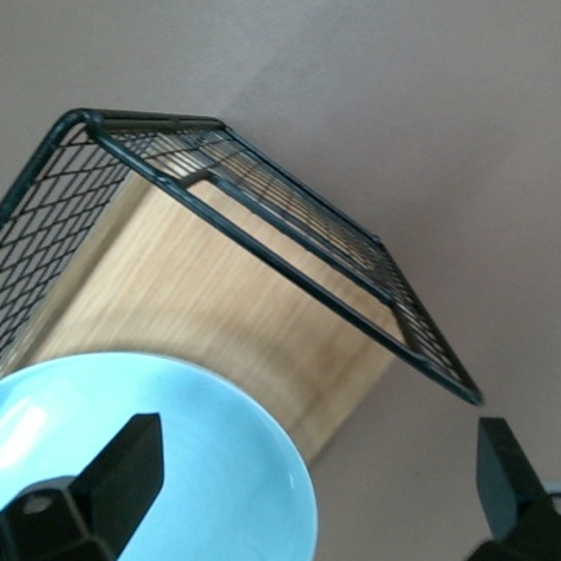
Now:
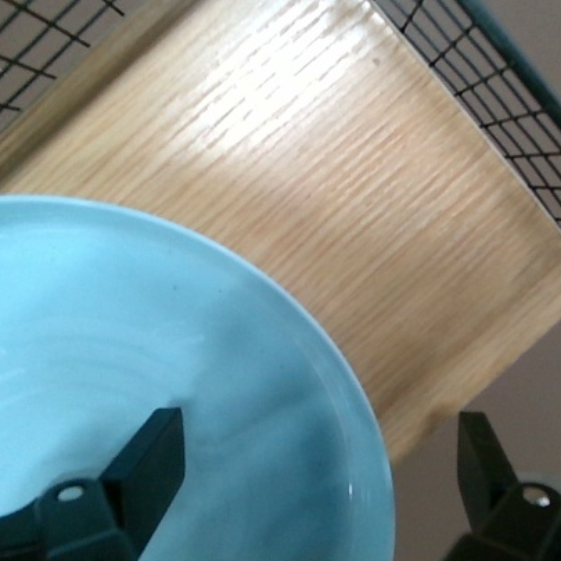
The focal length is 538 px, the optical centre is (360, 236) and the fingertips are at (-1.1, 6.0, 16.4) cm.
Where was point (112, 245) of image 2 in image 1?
[117, 366]
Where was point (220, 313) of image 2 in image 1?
[184, 386]
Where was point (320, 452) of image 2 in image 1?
[269, 466]
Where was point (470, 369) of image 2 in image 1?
[350, 388]
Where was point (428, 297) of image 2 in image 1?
[314, 352]
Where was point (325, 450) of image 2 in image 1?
[272, 465]
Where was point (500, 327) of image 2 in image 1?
[363, 361]
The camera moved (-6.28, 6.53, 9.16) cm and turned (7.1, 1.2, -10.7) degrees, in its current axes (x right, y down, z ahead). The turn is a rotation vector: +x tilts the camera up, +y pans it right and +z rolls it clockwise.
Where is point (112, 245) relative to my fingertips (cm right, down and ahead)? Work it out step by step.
Match in image 1: (117, 366)
Lens distortion: small
Without the rotation = (117, 366) rotated by (-7.1, -1.2, 10.7) degrees = (68, 389)
Shift in y = 389 − 245 = 144 px
Pixels from centre = 389 − 236 = 153 px
Depth = (focal length × move down − pixels from centre × move ahead) / shift = (538 × 6.53 − 153 × 9.16) / 144 = (3513.14 − 1401.48) / 144 = 2111.66 / 144 = 14.7 cm
Right of the camera = (x − centre x) × depth / focal length = (112 − 360) × 14.7 / 538 = -6.8 cm
Down from the camera = (y − centre y) × depth / focal length = (245 − 236) × 14.7 / 538 = 0.2 cm
From the fingertips = (right, down, depth) − fingertips = (-6.8, 0.2, 14.7) − (-1.1, 6.0, 16.4) = (-5.7, -5.8, -1.7) cm
Between the fingers? no
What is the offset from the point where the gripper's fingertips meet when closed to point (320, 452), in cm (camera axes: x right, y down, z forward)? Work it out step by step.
Match in image 1: (269, 466)
Lens distortion: small
Without the rotation = (269, 466) rotated by (-7.1, -1.2, 10.7) degrees = (201, 527)
Shift in x = 201 − 320 = -119 px
Pixels from centre = 201 − 360 = -159 px
Depth = (focal length × move right − pixels from centre × move ahead) / shift = (538 × (-6.28) − (-159) × 9.16) / (-119) = (-3378.64 − (-1456.44)) / (-119) = -1922.2 / (-119) = 16.2 cm
Right of the camera = (x − centre x) × depth / focal length = (320 − 360) × 16.2 / 538 = -1.2 cm
Down from the camera = (y − centre y) × depth / focal length = (452 − 236) × 16.2 / 538 = 6.5 cm
From the fingertips = (right, down, depth) − fingertips = (-1.2, 6.5, 16.2) − (-1.1, 6.0, 16.4) = (-0.1, 0.5, -0.2) cm
Between the fingers? yes
